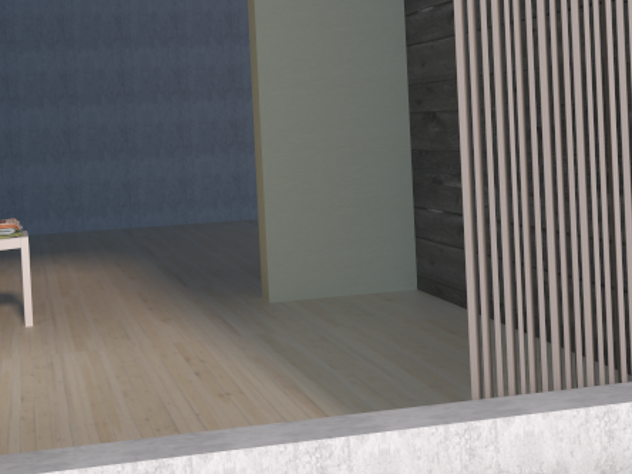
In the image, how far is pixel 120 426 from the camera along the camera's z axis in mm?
4045

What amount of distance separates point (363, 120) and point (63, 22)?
217 inches

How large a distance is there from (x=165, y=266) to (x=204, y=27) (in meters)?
3.84

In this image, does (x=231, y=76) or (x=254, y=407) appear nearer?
(x=254, y=407)

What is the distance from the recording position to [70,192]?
1139 cm

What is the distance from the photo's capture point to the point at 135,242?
33.1ft

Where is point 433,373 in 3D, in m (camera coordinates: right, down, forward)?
(0.42, 0.49, 4.55)

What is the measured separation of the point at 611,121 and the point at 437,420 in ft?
2.77

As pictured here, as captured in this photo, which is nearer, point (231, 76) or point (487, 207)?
point (487, 207)

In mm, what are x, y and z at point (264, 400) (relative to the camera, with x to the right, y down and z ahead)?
(-171, 543, 4278)

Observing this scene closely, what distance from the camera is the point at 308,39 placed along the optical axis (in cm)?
642

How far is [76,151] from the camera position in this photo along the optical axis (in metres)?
11.4

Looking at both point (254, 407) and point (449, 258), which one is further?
point (449, 258)

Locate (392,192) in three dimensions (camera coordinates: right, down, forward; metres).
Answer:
(0.40, -0.23, 6.59)

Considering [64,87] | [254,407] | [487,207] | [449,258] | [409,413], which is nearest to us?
[409,413]

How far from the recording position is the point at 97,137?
37.4ft

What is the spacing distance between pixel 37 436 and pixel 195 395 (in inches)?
24.9

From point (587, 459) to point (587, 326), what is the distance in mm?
349

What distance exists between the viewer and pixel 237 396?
14.3 feet

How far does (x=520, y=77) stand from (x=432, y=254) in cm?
346

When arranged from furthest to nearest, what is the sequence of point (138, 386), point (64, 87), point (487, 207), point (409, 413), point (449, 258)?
point (64, 87) > point (449, 258) > point (487, 207) > point (138, 386) > point (409, 413)

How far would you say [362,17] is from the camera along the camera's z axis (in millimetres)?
6479

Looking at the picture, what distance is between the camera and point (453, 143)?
19.5ft
